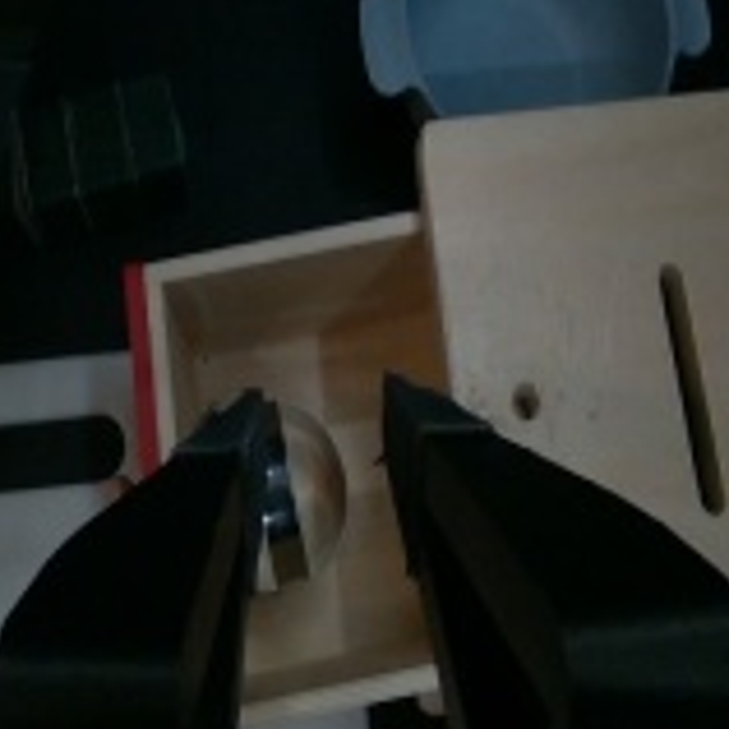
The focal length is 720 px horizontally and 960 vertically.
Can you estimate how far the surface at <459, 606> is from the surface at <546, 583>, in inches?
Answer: Approx. 1.5 in.
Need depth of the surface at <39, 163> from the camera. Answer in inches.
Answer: Approx. 11.5 in.
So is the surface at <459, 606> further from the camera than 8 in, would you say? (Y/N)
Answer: N.
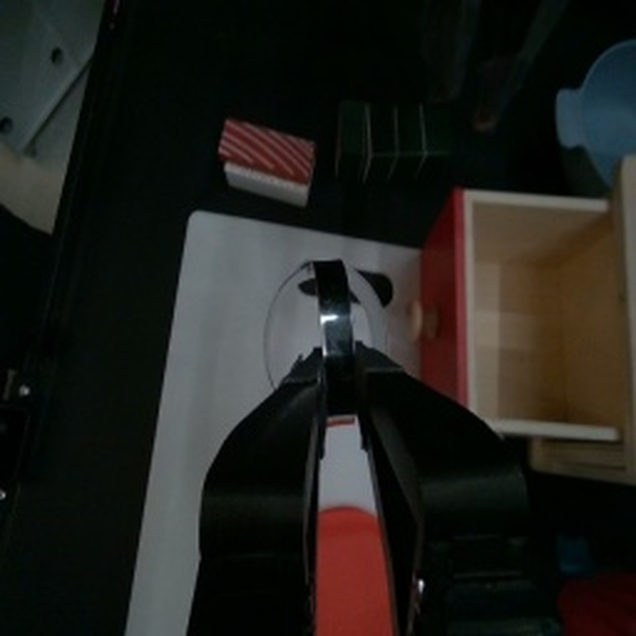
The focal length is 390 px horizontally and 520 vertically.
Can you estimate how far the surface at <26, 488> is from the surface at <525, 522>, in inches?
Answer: Approx. 13.5 in.
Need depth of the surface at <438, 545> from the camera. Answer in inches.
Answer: Approx. 2.8 in.
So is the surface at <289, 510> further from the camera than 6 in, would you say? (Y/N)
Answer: N.
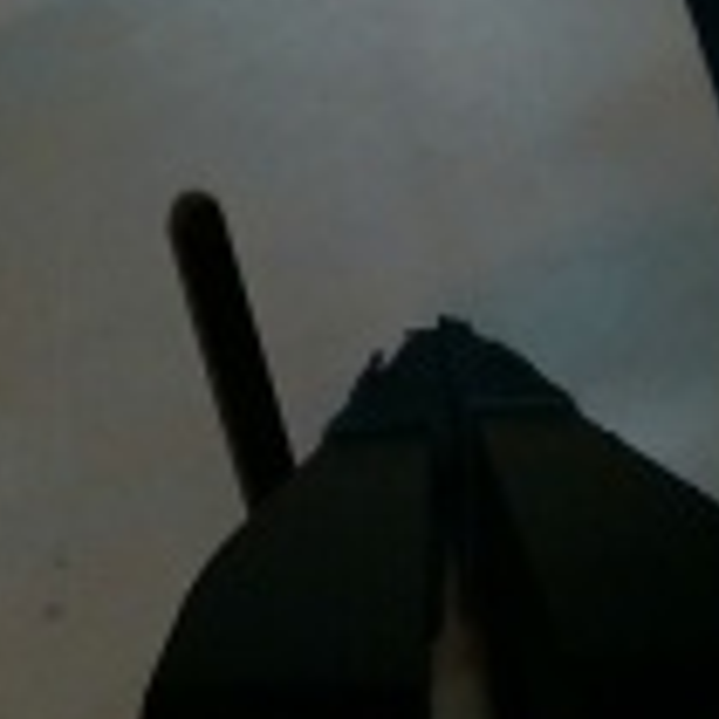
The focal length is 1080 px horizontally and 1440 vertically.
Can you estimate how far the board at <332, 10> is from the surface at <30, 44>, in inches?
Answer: Approx. 1.8 in.
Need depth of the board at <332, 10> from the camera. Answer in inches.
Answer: Approx. 6.3 in.
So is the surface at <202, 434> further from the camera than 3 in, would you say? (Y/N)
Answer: Y.
